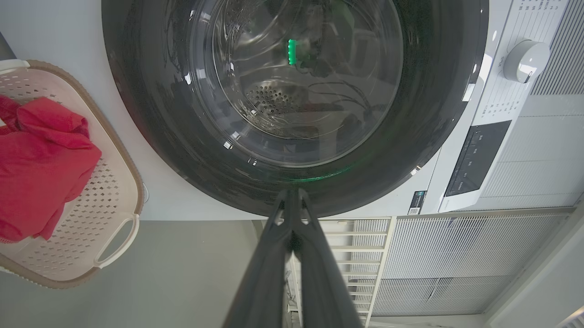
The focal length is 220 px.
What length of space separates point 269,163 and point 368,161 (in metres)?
0.192

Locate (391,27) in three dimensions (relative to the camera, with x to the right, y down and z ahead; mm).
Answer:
(144, -214, 314)

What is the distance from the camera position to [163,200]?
0.476 meters

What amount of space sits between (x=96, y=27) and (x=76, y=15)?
0.132 feet

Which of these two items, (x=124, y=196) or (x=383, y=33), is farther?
(x=124, y=196)

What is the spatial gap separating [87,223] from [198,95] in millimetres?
345

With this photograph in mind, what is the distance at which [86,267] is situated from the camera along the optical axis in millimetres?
364

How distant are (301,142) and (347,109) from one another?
107mm

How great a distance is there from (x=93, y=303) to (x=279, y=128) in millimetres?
585

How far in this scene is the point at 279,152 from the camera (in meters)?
0.448

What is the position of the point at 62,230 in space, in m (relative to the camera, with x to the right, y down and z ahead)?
(-0.441, 0.107, 0.405)

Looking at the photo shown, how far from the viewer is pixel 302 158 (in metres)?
0.447

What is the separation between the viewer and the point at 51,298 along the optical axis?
1.296ft

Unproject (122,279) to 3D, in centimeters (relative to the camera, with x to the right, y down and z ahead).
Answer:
(-45.0, 28.0, 57.0)

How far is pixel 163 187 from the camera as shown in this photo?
0.461m

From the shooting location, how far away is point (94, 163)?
0.402m

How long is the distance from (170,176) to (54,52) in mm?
296

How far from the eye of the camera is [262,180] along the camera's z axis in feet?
1.457

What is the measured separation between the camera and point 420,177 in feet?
1.622
